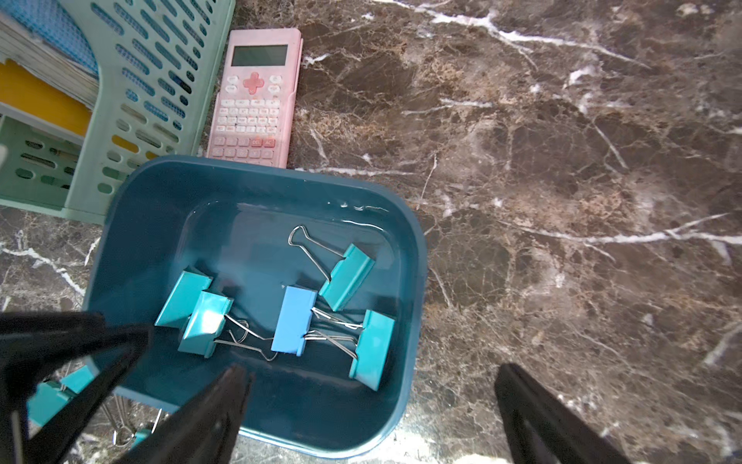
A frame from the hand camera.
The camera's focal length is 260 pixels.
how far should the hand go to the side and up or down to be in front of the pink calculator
11.4 centimetres to the left and 7.4 centimetres up to line up with the pink calculator.
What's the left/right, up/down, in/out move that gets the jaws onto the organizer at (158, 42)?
Approximately 18.2 centimetres to the left, 12.4 centimetres up and 20.4 centimetres forward.
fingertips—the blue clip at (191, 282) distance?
I'd put it at 21.6 centimetres.
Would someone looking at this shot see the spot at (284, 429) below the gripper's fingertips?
Yes.
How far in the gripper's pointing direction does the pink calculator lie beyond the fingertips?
Roughly 21.3 centimetres.
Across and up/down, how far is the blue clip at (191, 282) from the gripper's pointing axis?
To line the gripper up with the blue clip at (191, 282) in its own frame, it should move 16.3 centimetres to the left and 5.7 centimetres down.
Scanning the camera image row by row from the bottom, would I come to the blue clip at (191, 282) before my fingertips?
No.
